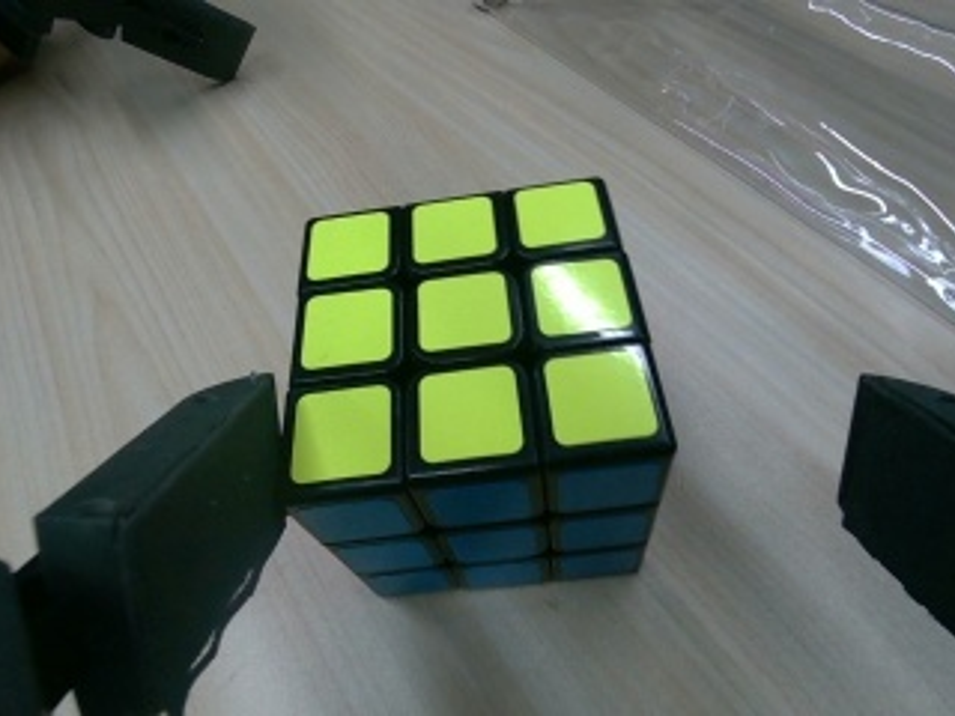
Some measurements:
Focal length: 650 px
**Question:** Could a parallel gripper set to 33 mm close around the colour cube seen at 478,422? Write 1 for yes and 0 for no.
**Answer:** 0

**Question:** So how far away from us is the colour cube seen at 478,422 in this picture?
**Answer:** 81 mm.

